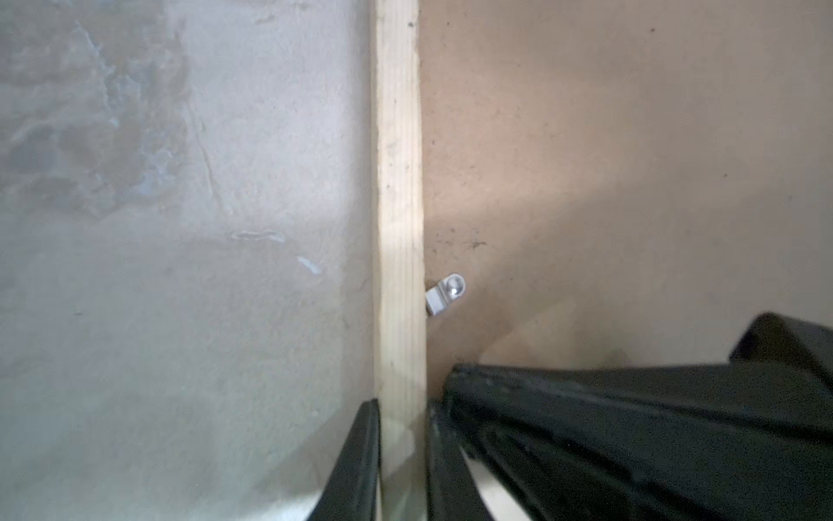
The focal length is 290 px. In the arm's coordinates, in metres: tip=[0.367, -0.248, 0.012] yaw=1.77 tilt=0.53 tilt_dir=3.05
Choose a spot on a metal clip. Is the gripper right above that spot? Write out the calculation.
Metal clip: pixel (446, 291)
Where the gripper would land: (399, 419)
Error right in the image ≈ 0.015 m
Error up in the image ≈ 0.039 m
Image right, in the arm's axes = (cos(yaw), sin(yaw)) = (cos(1.77), sin(1.77)) = (-0.198, 0.980)
Image up, in the arm's axes = (-sin(yaw), cos(yaw)) = (-0.980, -0.198)
Move = error right × image right + error up × image up = 0.015 × (-0.198, 0.980) + 0.039 × (-0.980, -0.198) = (-0.041, 0.007) m
Goal = tip + move = (0.367, -0.248) + (-0.041, 0.007) = (0.326, -0.241) m
Length of the move = √((-0.041)² + 0.007²) = 0.042 m
Lined up (within 0.02 m)? 0.042 ≥ 0.02, so no
